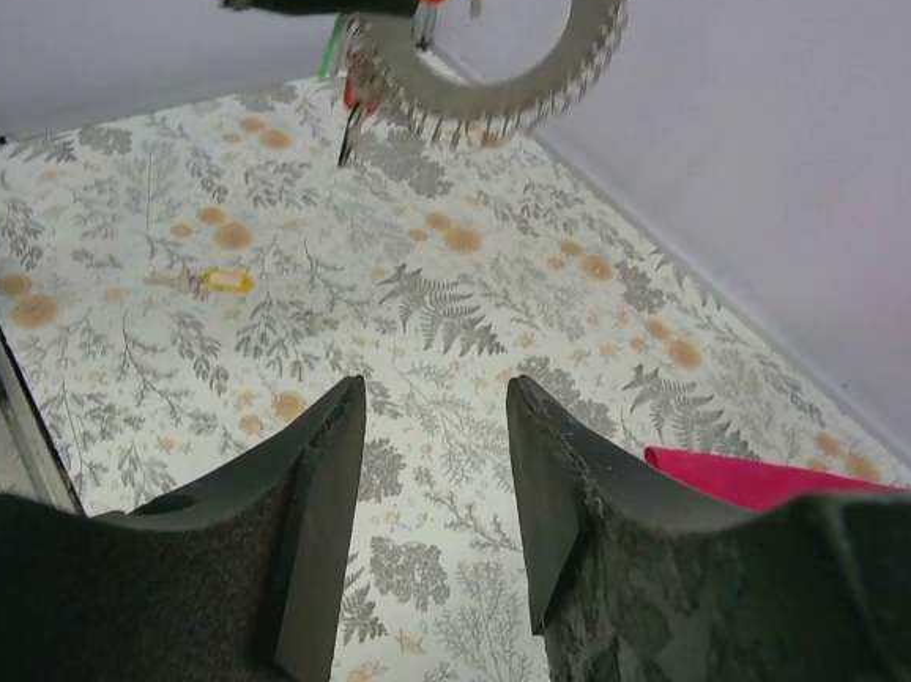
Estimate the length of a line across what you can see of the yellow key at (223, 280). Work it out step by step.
Actual span ≈ 5.1 cm
Edge pixels: (202, 278), (252, 283)
Span in pixels = √((252 − 202)² + (283 − 278)²) = 50 px
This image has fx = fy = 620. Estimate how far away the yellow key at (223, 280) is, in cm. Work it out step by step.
Depth = focal length × actual span ÷ span in pixels = 620 × 5.1 ÷ 50 = 63.2 cm
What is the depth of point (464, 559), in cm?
51.1
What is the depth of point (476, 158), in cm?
86.0
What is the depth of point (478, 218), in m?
0.781
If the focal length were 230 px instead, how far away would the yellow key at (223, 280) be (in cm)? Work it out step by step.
Depth = focal length × actual span ÷ span in pixels = 230 × 5.1 ÷ 50 = 23.5 cm
